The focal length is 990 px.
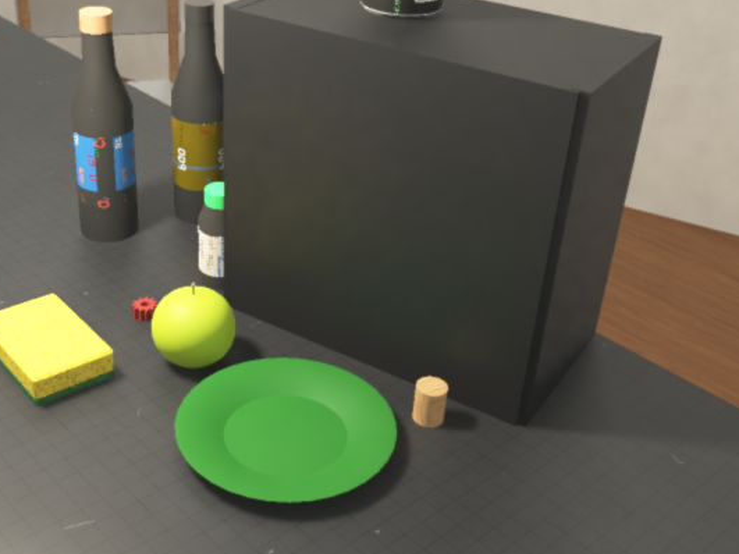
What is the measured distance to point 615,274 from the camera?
2.871 m

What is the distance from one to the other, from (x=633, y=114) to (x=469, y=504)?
32.4cm

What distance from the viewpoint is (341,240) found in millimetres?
810

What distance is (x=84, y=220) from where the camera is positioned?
0.995 metres

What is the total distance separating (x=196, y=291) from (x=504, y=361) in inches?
10.08

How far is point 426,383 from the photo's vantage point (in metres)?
0.786

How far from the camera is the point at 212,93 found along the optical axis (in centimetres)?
97.9

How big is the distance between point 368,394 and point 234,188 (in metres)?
0.213

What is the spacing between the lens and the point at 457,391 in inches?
32.07

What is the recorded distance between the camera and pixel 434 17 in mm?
784

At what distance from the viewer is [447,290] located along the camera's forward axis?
776 millimetres

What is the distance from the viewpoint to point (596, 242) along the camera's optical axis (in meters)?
0.806

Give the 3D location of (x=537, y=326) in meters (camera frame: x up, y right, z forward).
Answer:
(-0.037, 0.126, 0.752)

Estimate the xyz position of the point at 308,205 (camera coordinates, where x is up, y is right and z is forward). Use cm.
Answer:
(5.9, -5.1, 81.3)

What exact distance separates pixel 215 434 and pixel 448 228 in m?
0.237

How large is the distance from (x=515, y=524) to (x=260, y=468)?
18.6cm

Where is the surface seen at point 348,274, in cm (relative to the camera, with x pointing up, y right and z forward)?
(0.2, -1.8, 82.2)
